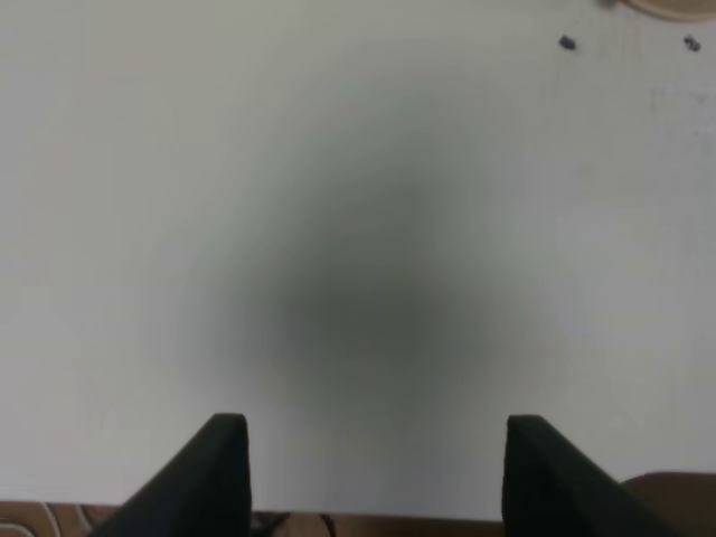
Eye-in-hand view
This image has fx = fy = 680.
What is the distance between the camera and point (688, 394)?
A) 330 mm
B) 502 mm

A

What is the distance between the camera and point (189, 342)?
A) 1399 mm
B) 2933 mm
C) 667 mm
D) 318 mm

D

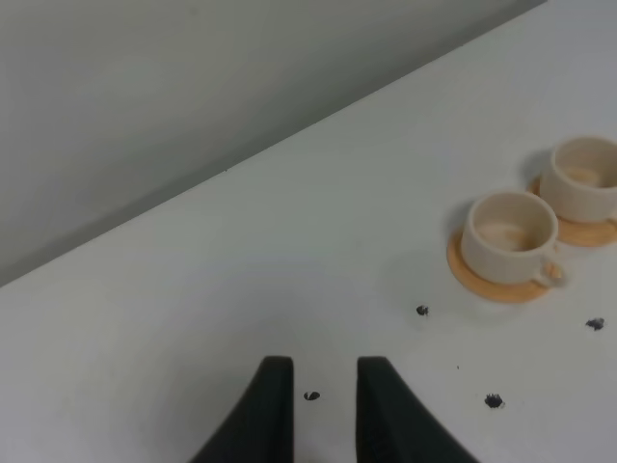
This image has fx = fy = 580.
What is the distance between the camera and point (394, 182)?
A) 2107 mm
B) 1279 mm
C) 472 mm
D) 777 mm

C

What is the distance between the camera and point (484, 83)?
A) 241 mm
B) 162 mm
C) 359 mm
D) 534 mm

D

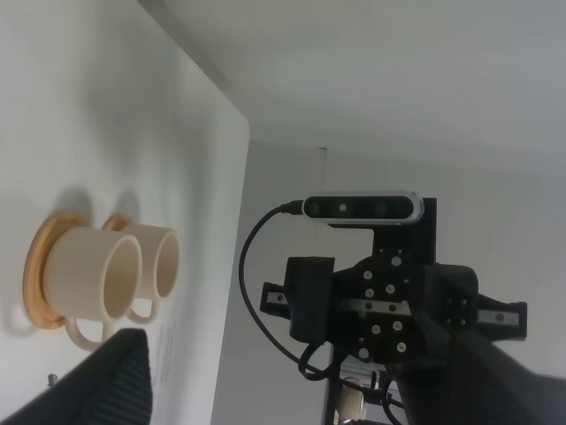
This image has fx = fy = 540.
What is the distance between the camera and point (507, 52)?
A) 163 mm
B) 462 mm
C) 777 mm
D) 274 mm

B

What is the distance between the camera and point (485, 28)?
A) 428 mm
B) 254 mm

A

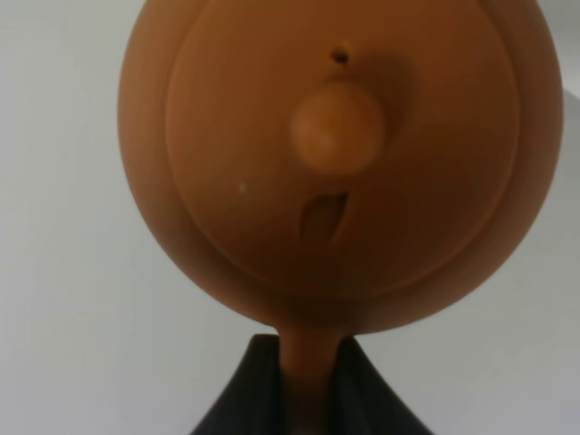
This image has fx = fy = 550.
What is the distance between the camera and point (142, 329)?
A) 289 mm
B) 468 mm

A

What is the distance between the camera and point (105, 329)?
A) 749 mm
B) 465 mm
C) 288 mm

C

